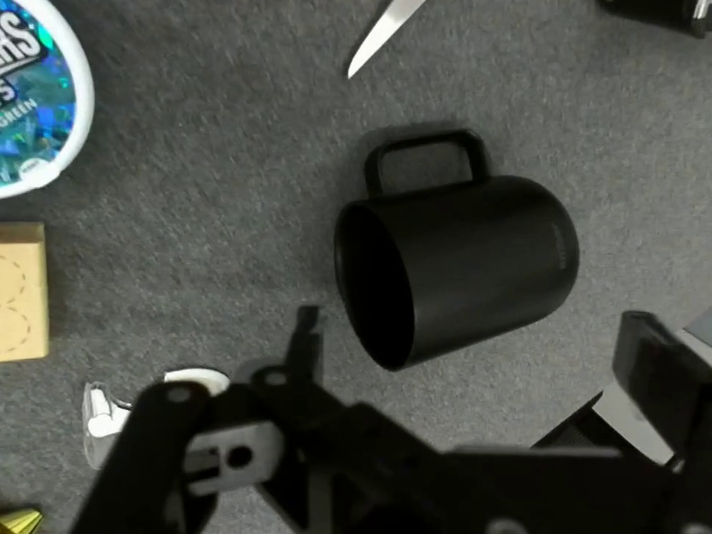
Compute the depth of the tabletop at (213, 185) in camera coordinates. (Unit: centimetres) 25.1 cm
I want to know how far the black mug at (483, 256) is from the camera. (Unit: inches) 9.3 in
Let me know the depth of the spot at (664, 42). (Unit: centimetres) 32.3 cm
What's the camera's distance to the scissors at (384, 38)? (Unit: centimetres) 24.8 cm
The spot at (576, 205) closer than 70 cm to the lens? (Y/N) Y
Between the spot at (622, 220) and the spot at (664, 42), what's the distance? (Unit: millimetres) 125 mm
